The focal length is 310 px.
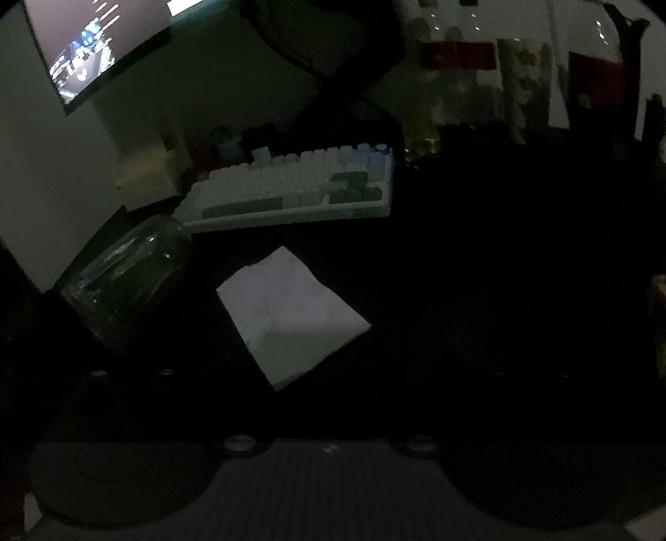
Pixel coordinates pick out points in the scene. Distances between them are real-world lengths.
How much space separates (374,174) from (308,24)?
0.338 metres

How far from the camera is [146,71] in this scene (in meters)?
0.476

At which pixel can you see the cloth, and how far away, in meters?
[291, 316], 0.267 meters

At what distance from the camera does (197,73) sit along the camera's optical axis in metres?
0.484

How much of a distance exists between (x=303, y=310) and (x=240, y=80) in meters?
0.496

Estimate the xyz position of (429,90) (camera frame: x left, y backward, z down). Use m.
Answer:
(-0.171, -0.436, -0.320)

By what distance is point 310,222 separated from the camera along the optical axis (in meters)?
0.341

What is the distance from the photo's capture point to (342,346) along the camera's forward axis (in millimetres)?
238

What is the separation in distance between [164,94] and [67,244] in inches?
33.08

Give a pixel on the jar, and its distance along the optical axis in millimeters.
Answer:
(124, 279), 225 millimeters

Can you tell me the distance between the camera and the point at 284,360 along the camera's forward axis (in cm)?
23.9

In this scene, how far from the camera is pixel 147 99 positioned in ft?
1.741

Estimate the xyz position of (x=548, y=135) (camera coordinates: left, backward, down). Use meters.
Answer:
(-0.363, -0.373, -0.236)

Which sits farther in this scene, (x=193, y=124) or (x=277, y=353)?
(x=193, y=124)

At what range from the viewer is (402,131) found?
427 millimetres

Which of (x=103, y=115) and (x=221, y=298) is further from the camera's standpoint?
(x=103, y=115)

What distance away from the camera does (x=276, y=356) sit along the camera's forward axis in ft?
0.798

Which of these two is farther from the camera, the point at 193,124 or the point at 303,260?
the point at 193,124

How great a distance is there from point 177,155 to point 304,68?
293 mm
